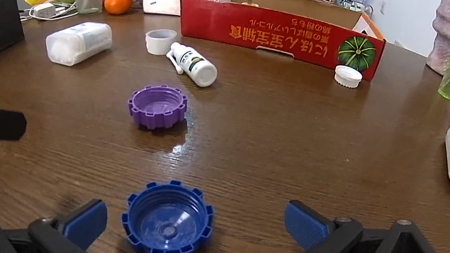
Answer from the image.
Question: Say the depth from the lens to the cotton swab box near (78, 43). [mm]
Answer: 337 mm.

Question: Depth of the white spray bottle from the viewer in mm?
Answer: 302 mm.

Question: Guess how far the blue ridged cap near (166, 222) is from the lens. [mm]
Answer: 163 mm.

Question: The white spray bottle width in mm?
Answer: 29 mm.

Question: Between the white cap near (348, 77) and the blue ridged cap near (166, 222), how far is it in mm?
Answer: 307 mm.

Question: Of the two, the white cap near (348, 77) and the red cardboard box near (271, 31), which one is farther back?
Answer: The red cardboard box.

